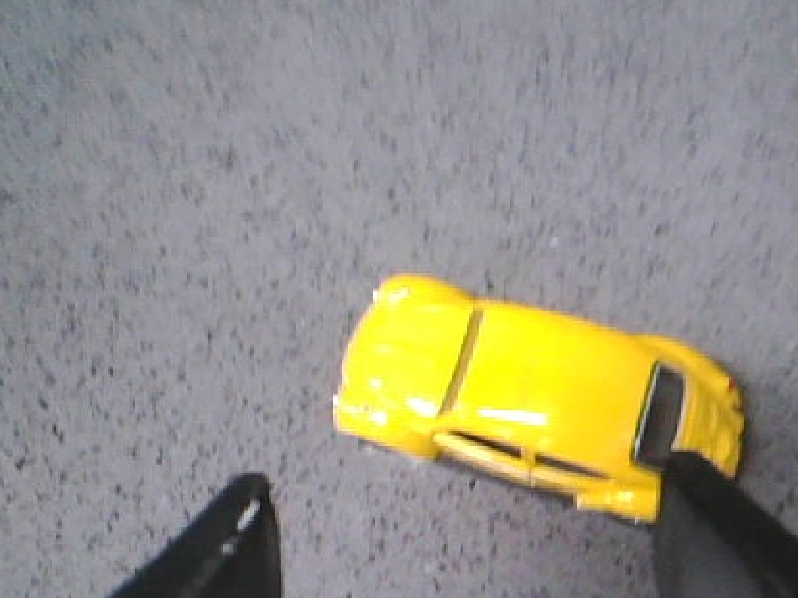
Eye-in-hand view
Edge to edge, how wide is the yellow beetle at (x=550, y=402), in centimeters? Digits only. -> 4.2
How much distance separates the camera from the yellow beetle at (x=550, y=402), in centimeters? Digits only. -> 22.1
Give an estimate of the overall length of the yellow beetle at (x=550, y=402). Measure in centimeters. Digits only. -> 10.2
